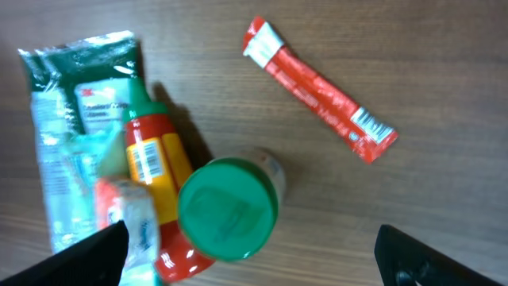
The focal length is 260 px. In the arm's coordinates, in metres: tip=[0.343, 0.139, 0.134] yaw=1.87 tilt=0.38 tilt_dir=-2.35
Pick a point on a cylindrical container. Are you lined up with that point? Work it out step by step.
Cylindrical container: pixel (232, 193)
Going straight down, the gripper lands at: (272, 185)
Gap right in the picture ≈ -0.025 m
Gap up in the picture ≈ -0.004 m
Picture right, in the arm's axes = (cos(yaw), sin(yaw)) = (cos(1.87), sin(1.87)) = (-0.295, 0.956)
Picture up, in the arm's axes = (-sin(yaw), cos(yaw)) = (-0.956, -0.295)
Move = gap right * picture right + gap up * picture up = -0.025 * (-0.295, 0.956) + (-0.004) * (-0.956, -0.295) = (0.011, -0.023) m
Target = tip + move = (0.343, 0.139) + (0.011, -0.023) = (0.354, 0.116) m
Length of the move = sqrt(0.011^2 + (-0.023)^2) = 0.025 m
Lined up (within 0.02 m)? 0.025 >= 0.02, so no
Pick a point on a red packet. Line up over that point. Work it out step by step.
Red packet: pixel (367, 134)
Going straight down, the gripper lands at: (272, 185)
Gap right in the picture ≈ 0.071 m
Gap up in the picture ≈ 0.030 m
Picture right, in the arm's axes = (cos(yaw), sin(yaw)) = (cos(1.87), sin(1.87)) = (-0.295, 0.956)
Picture up, in the arm's axes = (-sin(yaw), cos(yaw)) = (-0.956, -0.295)
Move = gap right * picture right + gap up * picture up = 0.071 * (-0.295, 0.956) + 0.030 * (-0.956, -0.295) = (-0.050, 0.059) m
Target = tip + move = (0.343, 0.139) + (-0.050, 0.059) = (0.293, 0.198) m
Length of the move = sqrt((-0.050)^2 + 0.059^2) = 0.077 m
Lined up to begin with (within 0.02 m)? 0.077 >= 0.02, so no
